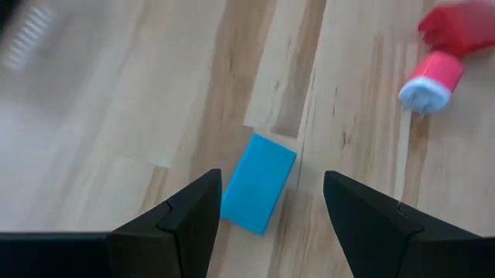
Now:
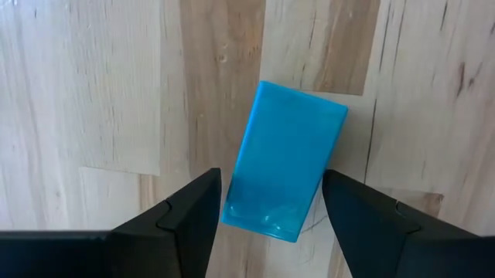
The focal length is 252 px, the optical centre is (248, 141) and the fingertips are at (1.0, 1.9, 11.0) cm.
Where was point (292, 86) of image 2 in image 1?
[266, 135]
